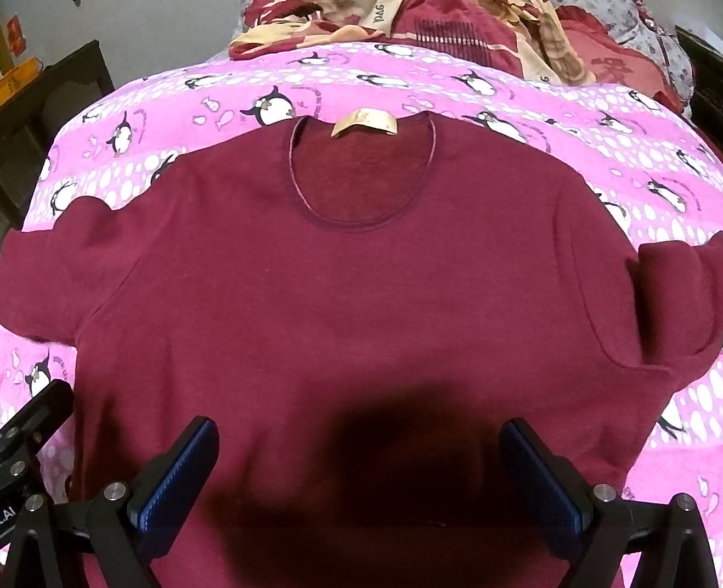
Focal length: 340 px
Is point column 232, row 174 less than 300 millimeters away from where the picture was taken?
yes
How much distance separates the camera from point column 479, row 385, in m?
0.15 meters
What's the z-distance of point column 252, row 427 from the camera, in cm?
15 centimeters
